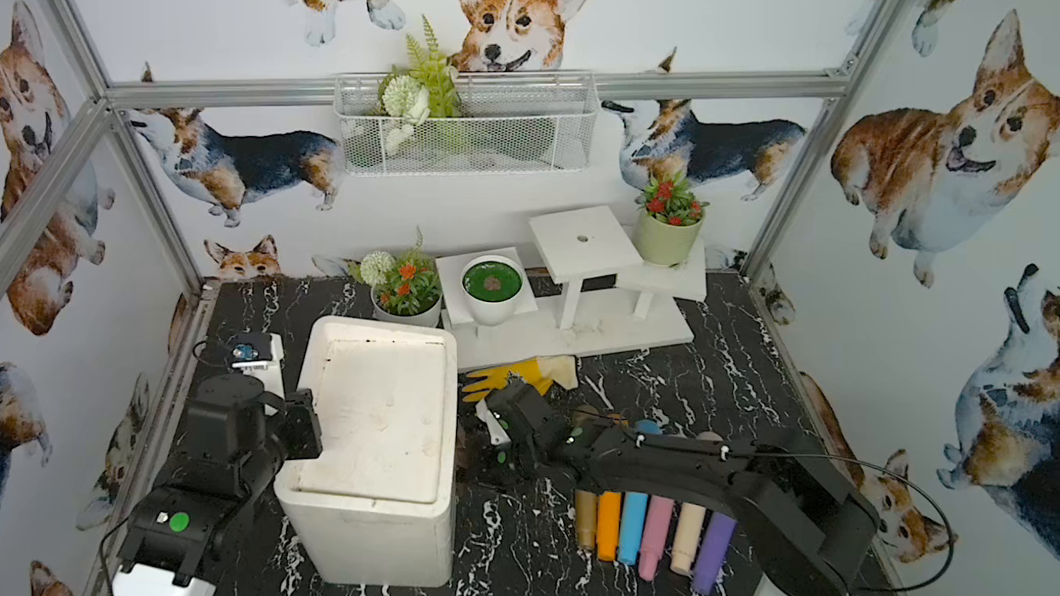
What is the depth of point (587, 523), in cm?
88.3
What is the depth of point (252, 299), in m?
1.216
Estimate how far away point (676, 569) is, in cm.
84.6
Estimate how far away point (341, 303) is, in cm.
119.9
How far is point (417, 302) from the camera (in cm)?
101.8
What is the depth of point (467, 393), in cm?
103.4
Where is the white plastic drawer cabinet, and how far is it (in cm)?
(377, 507), 64.8 cm
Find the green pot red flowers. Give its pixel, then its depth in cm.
(669, 218), 97.5 cm
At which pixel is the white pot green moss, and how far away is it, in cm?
(492, 284), 91.4 cm
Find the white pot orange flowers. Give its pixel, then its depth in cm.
(406, 285), 98.1 cm
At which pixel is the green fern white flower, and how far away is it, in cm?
(425, 89), 82.6 cm
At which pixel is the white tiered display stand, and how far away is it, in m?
(609, 299), 1.165 m
